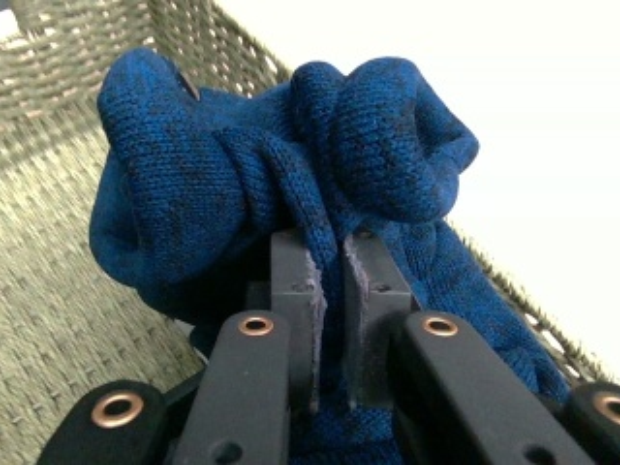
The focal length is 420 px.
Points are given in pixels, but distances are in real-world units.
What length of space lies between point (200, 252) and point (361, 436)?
0.179ft

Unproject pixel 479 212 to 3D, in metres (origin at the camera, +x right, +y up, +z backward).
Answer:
(0.136, 0.016, -0.348)

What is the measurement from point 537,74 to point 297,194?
0.44 metres

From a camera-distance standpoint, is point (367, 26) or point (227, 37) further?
point (367, 26)

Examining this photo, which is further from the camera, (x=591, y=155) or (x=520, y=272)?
(x=591, y=155)

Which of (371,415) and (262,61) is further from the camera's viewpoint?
(262,61)

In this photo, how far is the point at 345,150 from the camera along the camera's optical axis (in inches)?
3.50

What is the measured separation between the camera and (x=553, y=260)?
1.119ft

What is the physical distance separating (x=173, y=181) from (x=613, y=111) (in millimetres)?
490

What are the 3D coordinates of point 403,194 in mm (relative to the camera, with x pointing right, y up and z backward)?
(19, 8, -89)

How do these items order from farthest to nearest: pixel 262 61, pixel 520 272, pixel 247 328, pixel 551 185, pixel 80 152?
1. pixel 551 185
2. pixel 520 272
3. pixel 80 152
4. pixel 262 61
5. pixel 247 328

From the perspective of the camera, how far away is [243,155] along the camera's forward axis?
0.09m

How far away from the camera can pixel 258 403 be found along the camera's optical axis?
0.176 feet

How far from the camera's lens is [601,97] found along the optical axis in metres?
0.44

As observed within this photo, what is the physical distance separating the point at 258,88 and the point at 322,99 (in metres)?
0.17

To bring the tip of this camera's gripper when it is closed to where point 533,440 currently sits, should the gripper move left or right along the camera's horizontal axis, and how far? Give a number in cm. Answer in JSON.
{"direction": "right", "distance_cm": 2.3}

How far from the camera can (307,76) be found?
95mm

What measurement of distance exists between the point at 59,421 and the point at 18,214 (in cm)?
13.9

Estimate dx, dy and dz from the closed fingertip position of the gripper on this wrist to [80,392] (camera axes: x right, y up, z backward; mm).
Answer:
(-134, -84, -118)

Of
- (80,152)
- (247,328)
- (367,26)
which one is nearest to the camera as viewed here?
(247,328)

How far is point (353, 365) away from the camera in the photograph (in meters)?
0.09

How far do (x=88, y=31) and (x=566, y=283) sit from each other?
39.9cm

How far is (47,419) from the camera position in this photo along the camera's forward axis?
0.22 meters

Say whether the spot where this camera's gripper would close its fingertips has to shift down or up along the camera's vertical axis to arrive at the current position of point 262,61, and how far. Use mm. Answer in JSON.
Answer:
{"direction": "up", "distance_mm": 101}

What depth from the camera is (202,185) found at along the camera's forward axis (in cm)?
8.9

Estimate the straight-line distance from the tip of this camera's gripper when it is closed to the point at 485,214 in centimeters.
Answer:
27.3

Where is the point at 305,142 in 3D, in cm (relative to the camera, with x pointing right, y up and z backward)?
(-0.1, 2.1, -9.9)
